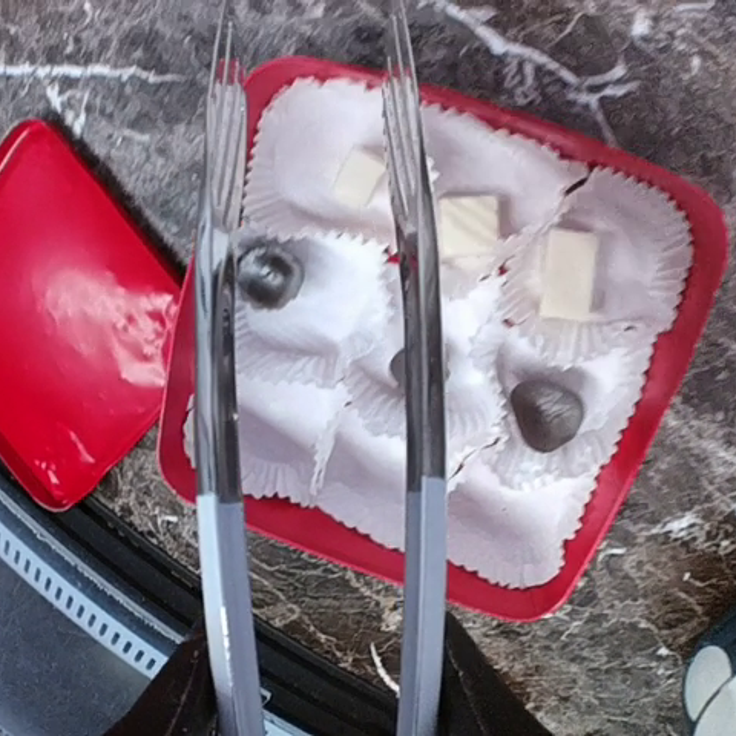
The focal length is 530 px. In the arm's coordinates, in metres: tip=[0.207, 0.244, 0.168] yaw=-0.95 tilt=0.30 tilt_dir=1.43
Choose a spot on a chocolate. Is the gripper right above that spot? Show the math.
Chocolate: pixel (548, 410)
Where the gripper would land: (397, 418)
Gap right in the picture ≈ 0.063 m
Gap up in the picture ≈ 0.006 m
Picture right, in the arm's axes = (cos(yaw), sin(yaw)) = (cos(-0.95), sin(-0.95)) = (0.582, -0.813)
Picture up, in the arm's axes = (-sin(yaw), cos(yaw)) = (0.813, 0.582)
Move = gap right × picture right + gap up × picture up = 0.063 × (0.582, -0.813) + 0.006 × (0.813, 0.582) = (0.042, -0.048) m
New position = tip + move = (0.207, 0.244) + (0.042, -0.048) = (0.249, 0.196) m
Length of the move = √(0.042² + (-0.048)²) = 0.064 m
Lined up (within 0.02 m)? 0.064 ≥ 0.02, so no
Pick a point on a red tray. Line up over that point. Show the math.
Red tray: pixel (48, 307)
Where the gripper would land: (397, 418)
Gap right in the picture ≈ -0.202 m
Gap up in the picture ≈ 0.045 m
Picture right, in the arm's axes = (cos(yaw), sin(yaw)) = (cos(-0.95), sin(-0.95)) = (0.582, -0.813)
Picture up, in the arm's axes = (-sin(yaw), cos(yaw)) = (0.813, 0.582)
Move = gap right × picture right + gap up × picture up = -0.202 × (0.582, -0.813) + 0.045 × (0.813, 0.582) = (-0.081, 0.190) m
New position = tip + move = (0.207, 0.244) + (-0.081, 0.190) = (0.126, 0.434) m
Length of the move = √((-0.081)² + 0.190²) = 0.207 m
Lined up already (within 0.02 m)? 0.207 ≥ 0.02, so no
